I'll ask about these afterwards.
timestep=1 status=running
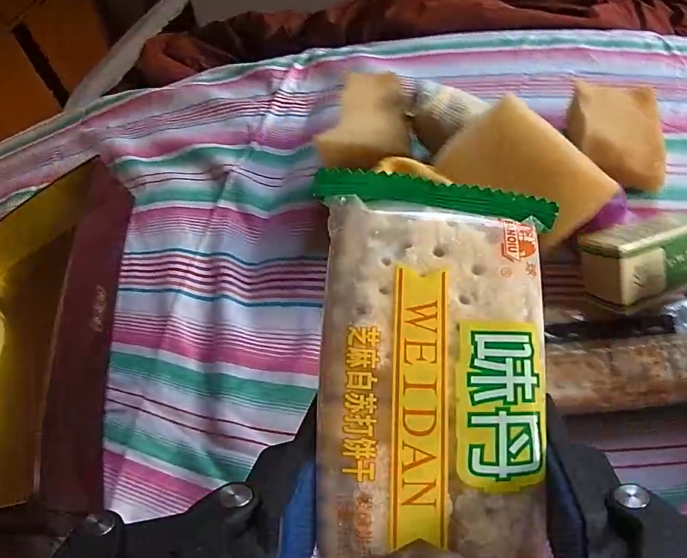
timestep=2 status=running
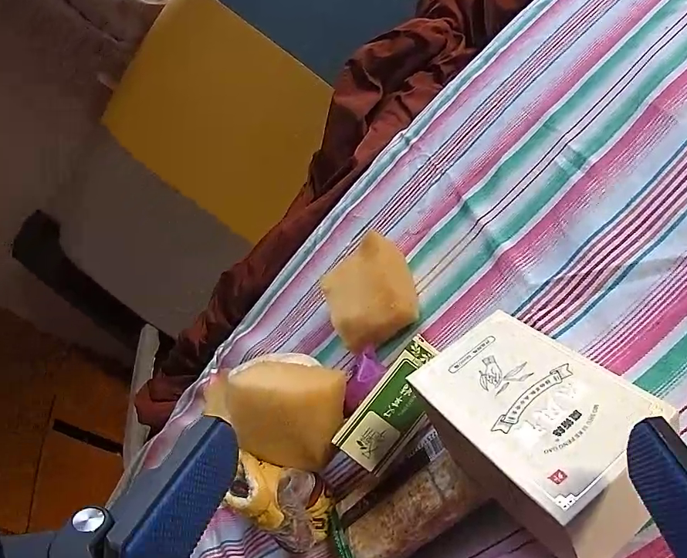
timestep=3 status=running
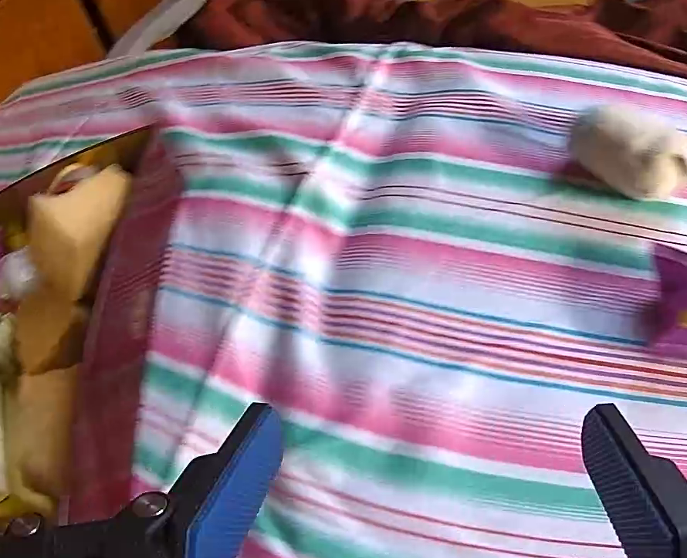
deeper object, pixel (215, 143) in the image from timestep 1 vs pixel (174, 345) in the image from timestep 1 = Pixel (215, 143) in the image from timestep 1.
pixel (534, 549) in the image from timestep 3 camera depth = 6.4 inches.
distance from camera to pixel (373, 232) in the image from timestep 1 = 4.6 inches.
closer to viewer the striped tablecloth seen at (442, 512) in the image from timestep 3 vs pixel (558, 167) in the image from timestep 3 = The striped tablecloth seen at (442, 512) in the image from timestep 3.
